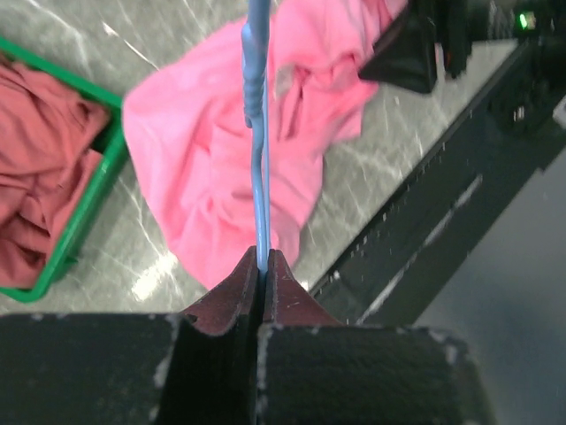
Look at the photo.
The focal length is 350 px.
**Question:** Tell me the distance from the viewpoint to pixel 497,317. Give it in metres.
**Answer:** That's 0.441 m.

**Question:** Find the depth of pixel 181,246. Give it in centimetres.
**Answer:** Looks like 41.0 cm.

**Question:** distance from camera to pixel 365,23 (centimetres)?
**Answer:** Pixel 365,23 sits about 39.8 cm away.

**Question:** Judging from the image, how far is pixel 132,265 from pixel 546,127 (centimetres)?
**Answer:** roughly 56.4 cm

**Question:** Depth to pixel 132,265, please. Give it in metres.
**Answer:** Roughly 0.434 m from the viewpoint.

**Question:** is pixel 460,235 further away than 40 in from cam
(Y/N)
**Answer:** N

